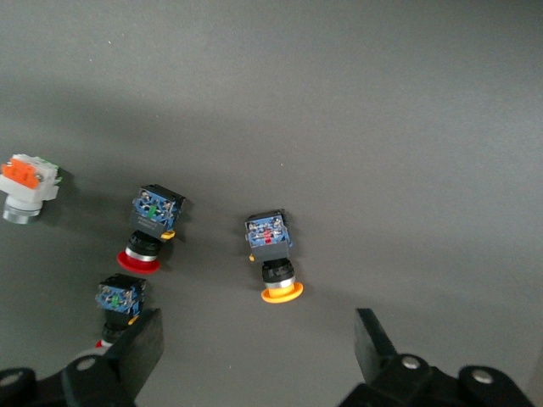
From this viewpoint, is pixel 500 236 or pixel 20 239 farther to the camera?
pixel 20 239

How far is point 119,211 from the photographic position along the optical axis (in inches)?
12.78

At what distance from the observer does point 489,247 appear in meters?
0.292

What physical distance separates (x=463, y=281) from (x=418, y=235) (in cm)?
6.2

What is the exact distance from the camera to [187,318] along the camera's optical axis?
340 mm

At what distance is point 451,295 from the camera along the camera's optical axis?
0.305 m

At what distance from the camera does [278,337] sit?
0.333 meters

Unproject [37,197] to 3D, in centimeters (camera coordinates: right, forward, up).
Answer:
(-22.1, 30.5, 0.6)

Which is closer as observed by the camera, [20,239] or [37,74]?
[37,74]

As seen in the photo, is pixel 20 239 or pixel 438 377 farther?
pixel 20 239

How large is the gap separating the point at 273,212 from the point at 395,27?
0.185 meters

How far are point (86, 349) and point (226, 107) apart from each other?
1.007ft

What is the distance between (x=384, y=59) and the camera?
271 millimetres

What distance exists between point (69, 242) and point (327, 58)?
311 millimetres

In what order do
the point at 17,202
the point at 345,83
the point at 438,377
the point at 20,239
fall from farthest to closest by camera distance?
the point at 20,239
the point at 17,202
the point at 345,83
the point at 438,377

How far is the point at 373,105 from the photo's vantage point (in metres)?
0.279

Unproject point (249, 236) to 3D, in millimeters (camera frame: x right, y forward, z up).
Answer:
(-22, 286, -27)

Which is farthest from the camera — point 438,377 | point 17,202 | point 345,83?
point 17,202

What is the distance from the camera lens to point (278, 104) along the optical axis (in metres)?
0.288

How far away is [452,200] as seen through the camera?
288 mm

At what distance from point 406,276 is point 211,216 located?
0.632 ft

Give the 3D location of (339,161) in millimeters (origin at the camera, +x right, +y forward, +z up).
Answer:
(58, 292, 38)

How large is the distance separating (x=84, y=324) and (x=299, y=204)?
0.886ft
